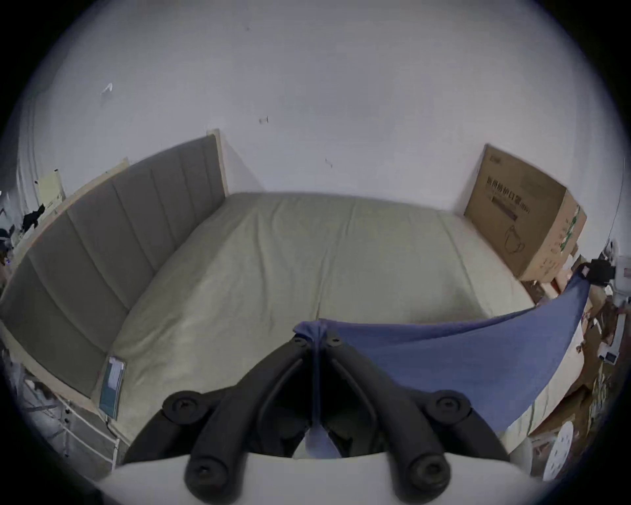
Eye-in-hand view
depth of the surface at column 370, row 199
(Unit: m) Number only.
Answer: 0.960
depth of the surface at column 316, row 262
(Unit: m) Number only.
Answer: 0.566
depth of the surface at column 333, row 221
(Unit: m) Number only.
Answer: 0.756
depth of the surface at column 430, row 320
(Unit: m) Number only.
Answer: 0.412
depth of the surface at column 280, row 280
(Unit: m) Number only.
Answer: 0.504
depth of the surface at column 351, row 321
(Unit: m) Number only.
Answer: 0.418
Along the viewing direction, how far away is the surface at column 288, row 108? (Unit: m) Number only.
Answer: 0.706
